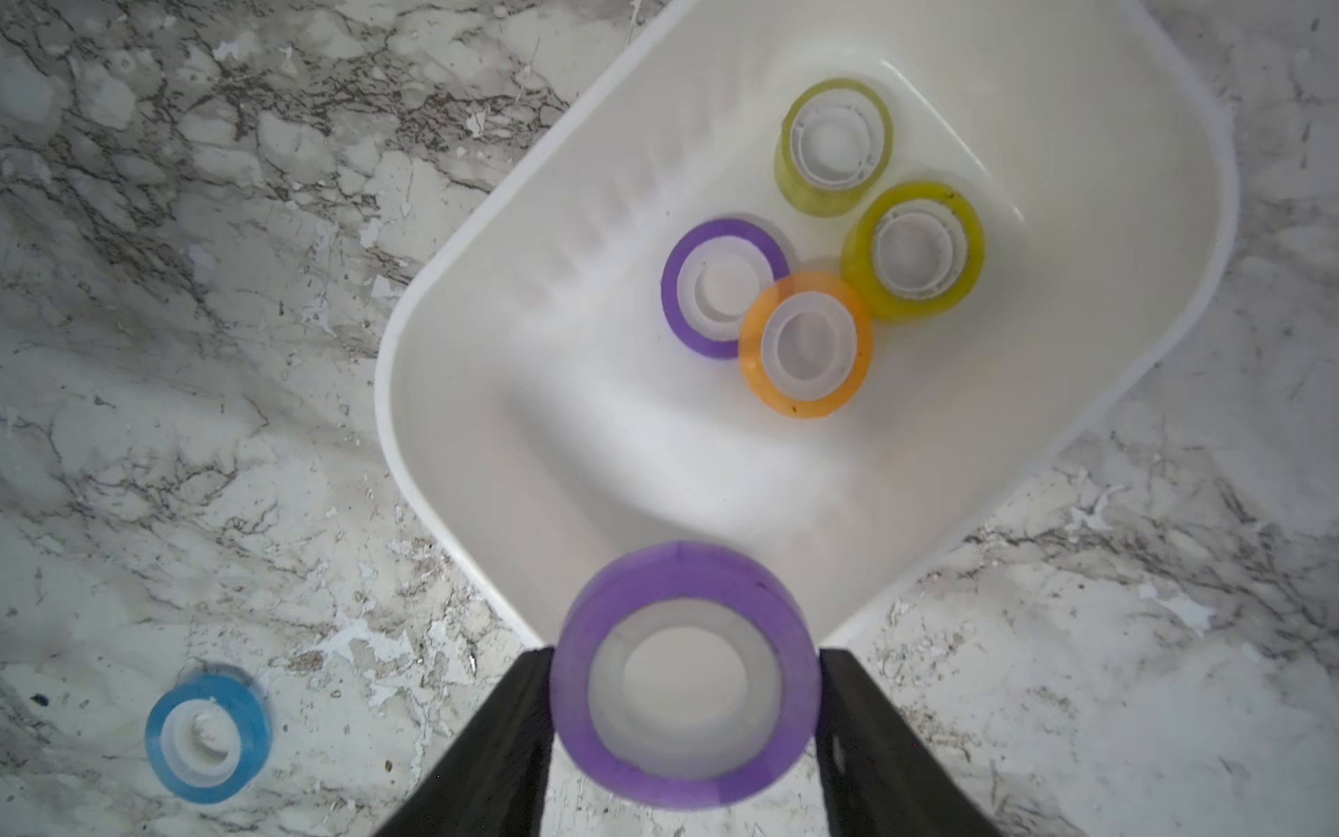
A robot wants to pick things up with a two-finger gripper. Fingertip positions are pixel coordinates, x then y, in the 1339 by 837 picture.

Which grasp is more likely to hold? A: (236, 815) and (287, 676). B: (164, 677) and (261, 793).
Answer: B

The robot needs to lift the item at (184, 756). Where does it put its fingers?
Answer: [[168, 663], [259, 804]]

